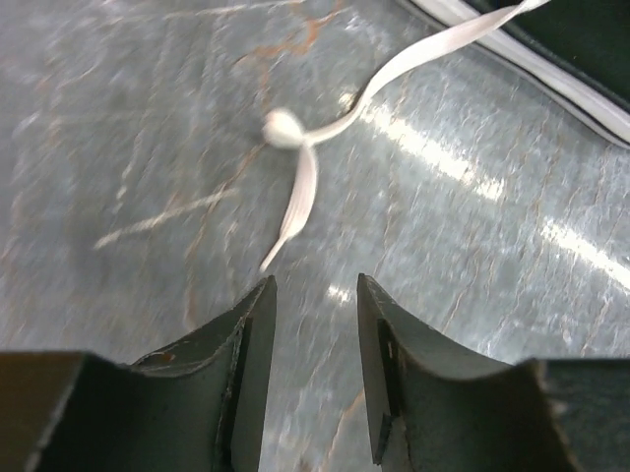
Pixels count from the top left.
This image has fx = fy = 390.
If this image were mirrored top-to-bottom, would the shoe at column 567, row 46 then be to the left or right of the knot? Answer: Right.
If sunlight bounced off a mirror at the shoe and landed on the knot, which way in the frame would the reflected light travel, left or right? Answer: Left.
